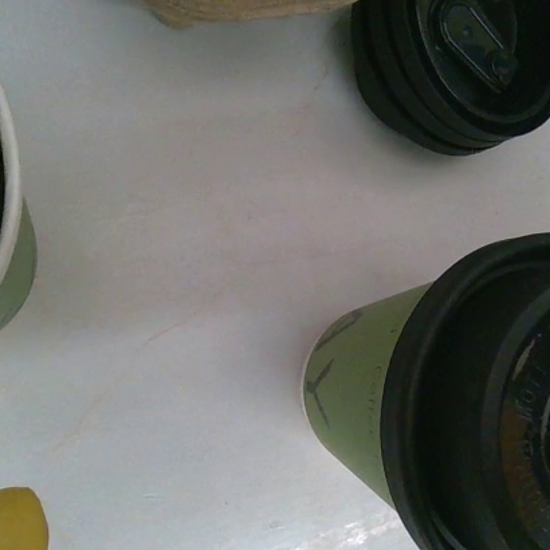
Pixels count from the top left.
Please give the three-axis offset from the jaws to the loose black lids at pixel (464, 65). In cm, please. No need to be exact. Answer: 6 to the right, then 7 up, then 17 forward
